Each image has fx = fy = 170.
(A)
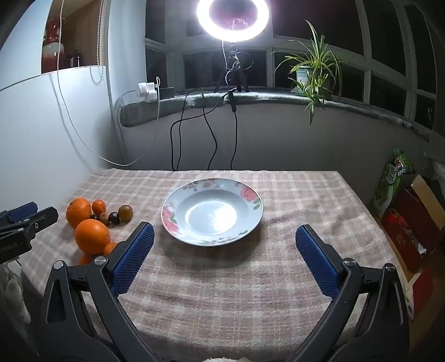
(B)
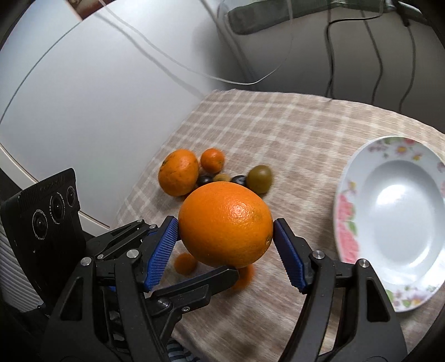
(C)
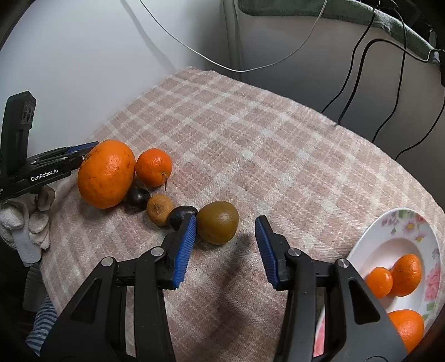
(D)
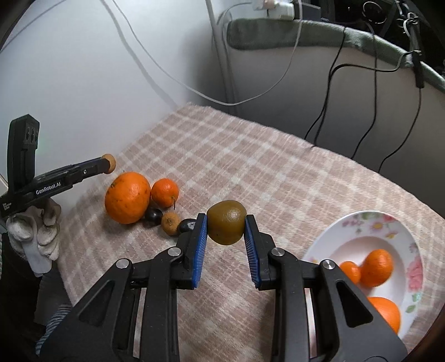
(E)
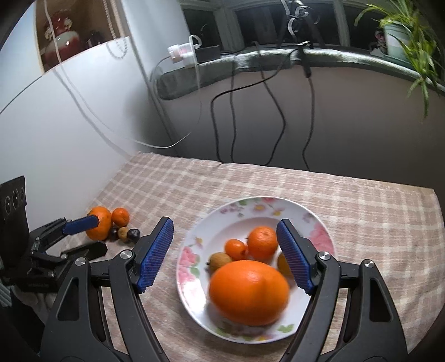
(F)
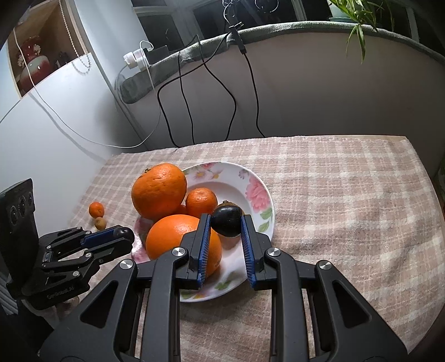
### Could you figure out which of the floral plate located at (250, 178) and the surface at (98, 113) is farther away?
surface at (98, 113)

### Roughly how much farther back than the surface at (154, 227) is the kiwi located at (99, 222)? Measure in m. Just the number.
0.114

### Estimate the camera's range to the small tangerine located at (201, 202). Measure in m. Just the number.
0.194

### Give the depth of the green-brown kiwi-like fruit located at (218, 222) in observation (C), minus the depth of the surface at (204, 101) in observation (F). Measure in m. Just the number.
-0.312

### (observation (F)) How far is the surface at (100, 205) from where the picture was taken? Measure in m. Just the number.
0.301

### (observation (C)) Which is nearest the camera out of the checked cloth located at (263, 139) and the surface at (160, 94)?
checked cloth located at (263, 139)

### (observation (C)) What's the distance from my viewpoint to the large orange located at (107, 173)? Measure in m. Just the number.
0.124

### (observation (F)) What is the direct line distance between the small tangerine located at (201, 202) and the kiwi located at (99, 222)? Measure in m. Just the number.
0.239

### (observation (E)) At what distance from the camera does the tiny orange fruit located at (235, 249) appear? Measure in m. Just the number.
0.188

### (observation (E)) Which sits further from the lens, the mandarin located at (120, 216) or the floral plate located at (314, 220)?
mandarin

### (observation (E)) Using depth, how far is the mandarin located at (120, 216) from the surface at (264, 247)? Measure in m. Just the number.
0.267

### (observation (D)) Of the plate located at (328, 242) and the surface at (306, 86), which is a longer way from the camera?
surface at (306, 86)

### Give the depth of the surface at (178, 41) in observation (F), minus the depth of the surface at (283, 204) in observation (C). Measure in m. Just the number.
0.711

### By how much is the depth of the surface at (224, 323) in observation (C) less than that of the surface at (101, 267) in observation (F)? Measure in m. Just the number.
0.110

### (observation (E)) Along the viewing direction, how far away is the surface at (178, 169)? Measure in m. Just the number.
0.383

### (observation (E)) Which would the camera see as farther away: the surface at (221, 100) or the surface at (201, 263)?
surface at (221, 100)

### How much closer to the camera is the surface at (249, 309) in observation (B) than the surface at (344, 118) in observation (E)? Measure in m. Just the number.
0.158

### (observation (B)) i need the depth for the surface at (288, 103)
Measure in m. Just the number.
0.277

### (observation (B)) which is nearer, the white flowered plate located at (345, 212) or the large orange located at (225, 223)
large orange

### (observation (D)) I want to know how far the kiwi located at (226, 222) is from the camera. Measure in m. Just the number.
0.111

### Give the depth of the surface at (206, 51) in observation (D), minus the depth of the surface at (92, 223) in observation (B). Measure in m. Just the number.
0.052

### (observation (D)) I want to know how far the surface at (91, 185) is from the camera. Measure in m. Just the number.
0.283

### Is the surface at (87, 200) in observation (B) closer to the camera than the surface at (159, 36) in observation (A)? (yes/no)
Yes

